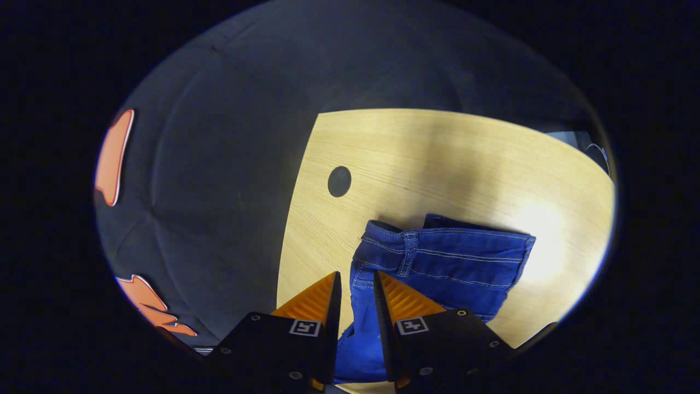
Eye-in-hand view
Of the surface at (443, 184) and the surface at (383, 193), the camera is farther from the surface at (383, 193).
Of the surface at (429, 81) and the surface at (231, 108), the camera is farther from the surface at (429, 81).
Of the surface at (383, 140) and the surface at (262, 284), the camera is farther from the surface at (262, 284).
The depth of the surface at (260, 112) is 247 mm.
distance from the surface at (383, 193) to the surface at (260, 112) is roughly 271 mm
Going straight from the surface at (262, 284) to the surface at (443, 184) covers 508 mm.
